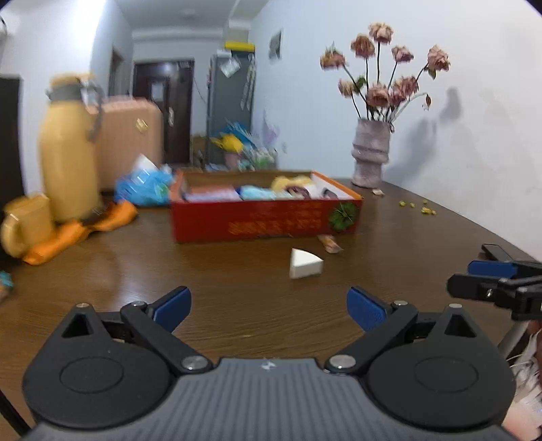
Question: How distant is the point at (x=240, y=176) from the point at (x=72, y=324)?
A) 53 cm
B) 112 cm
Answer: A)

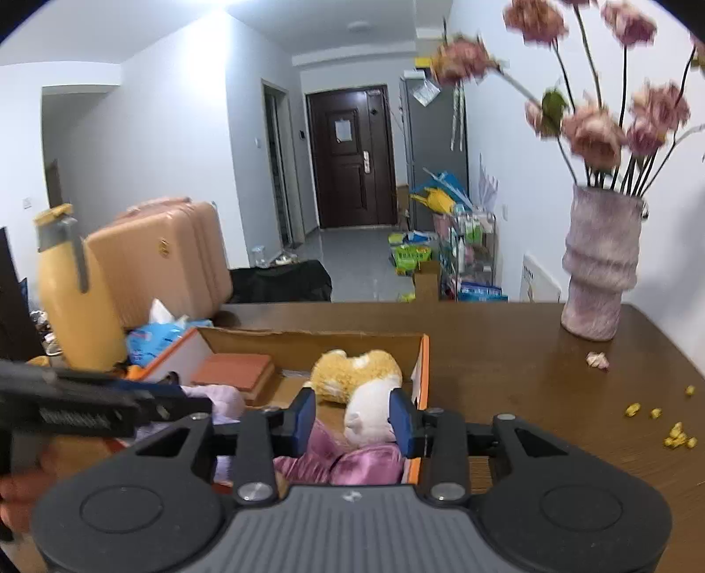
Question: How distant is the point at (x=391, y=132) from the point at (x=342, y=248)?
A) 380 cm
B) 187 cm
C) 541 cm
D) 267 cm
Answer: B)

